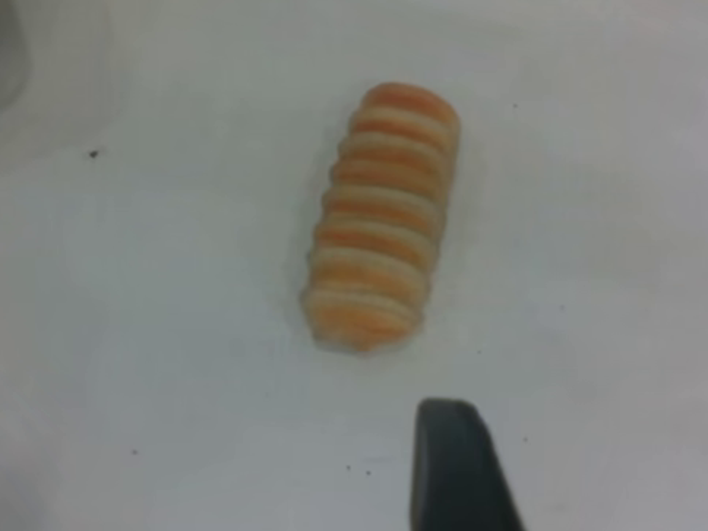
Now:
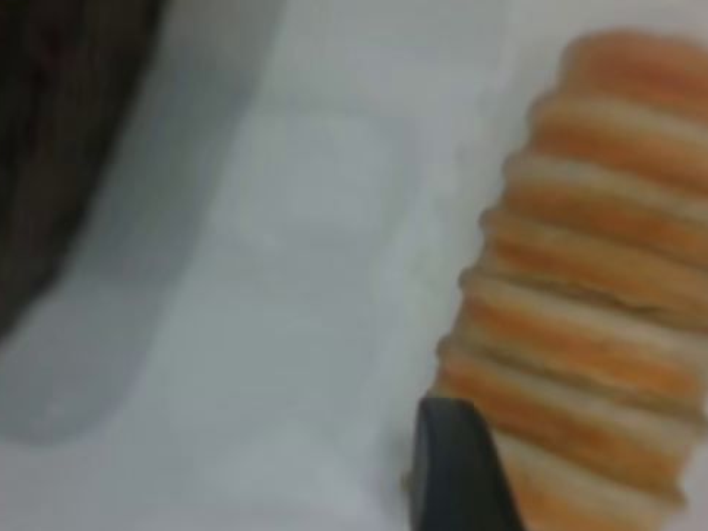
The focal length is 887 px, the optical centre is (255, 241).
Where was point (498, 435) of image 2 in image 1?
[343, 244]
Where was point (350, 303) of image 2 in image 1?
[265, 230]
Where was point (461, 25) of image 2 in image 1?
[313, 102]
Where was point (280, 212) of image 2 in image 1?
[225, 190]
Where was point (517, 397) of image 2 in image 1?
[351, 227]
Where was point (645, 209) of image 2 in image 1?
[399, 148]
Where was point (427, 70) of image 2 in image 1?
[298, 122]
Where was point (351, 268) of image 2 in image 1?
[265, 214]
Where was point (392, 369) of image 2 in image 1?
[289, 260]
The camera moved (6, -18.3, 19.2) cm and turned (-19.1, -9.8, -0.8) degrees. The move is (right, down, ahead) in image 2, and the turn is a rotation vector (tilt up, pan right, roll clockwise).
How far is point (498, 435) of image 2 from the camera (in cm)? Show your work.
Same point in image 1: (343, 244)
Lens distortion: small
Without the rotation = (343, 244) rotated by (19.1, 9.8, 0.8) degrees = (514, -66)
Disparity in y = -66 - 435 = -501 px
Pixels from centre = -66 - 241 = -307 px
Depth = (focal length * move down - pixels from centre * move ahead) / disparity = (887 * (-18.3) - (-307) * 19.2) / (-501) = (-16232.1 - (-5894.4)) / (-501) = -10337.7 / (-501) = 20.6 cm
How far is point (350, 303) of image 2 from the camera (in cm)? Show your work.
Same point in image 1: (265, 230)
Lens distortion: small
Without the rotation = (265, 230) rotated by (19.1, 9.8, 0.8) degrees = (428, -81)
Disparity in y = -81 - 303 = -384 px
Pixels from centre = -81 - 241 = -322 px
Depth = (focal length * move down - pixels from centre * move ahead) / disparity = (887 * (-18.3) - (-322) * 19.2) / (-384) = (-16232.1 - (-6182.4)) / (-384) = -10049.7 / (-384) = 26.2 cm
